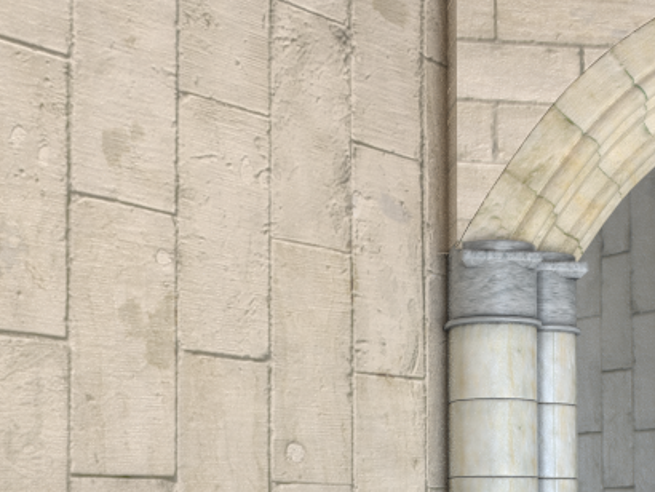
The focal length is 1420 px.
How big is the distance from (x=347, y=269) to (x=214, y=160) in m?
0.56

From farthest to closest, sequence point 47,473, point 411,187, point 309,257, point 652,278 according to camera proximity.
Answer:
1. point 652,278
2. point 411,187
3. point 309,257
4. point 47,473

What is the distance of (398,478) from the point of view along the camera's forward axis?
4.19m

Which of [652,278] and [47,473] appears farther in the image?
[652,278]

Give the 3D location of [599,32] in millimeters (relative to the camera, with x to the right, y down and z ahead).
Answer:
(848, -658, 4471)

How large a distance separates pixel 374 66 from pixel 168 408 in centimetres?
132

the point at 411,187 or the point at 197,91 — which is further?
the point at 411,187

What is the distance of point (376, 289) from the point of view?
422cm

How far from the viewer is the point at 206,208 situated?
3.78 meters

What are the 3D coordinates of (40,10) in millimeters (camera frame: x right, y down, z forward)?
(-670, -545, 3489)

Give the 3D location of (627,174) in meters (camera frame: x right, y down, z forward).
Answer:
(0.96, -0.23, 4.55)

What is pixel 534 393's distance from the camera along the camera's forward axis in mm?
4240

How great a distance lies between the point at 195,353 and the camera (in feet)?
12.1

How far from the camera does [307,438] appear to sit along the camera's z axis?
3.93 m

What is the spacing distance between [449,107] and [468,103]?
5.6 inches

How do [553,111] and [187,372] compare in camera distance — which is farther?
[553,111]

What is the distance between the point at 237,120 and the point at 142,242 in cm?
49

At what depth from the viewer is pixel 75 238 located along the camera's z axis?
3.46 metres

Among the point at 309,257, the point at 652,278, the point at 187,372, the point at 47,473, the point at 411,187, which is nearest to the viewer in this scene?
the point at 47,473

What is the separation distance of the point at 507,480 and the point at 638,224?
13.5 feet

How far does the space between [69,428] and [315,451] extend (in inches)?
32.6

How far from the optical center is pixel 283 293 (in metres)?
3.94

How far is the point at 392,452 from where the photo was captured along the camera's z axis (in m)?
4.18
